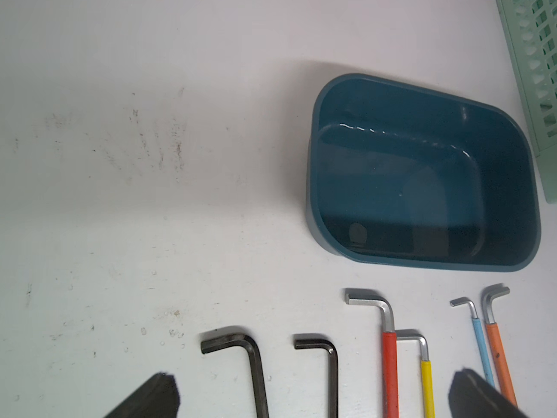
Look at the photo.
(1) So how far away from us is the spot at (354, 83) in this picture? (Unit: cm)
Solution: About 26.8cm.
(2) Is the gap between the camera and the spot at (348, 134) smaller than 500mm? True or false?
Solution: True.
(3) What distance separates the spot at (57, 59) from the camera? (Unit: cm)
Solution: About 29.8cm.
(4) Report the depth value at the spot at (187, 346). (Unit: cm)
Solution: About 25.6cm.
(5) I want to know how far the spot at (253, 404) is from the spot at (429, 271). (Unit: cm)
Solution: About 21.8cm.
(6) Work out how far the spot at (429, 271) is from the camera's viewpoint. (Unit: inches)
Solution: About 11.9in.
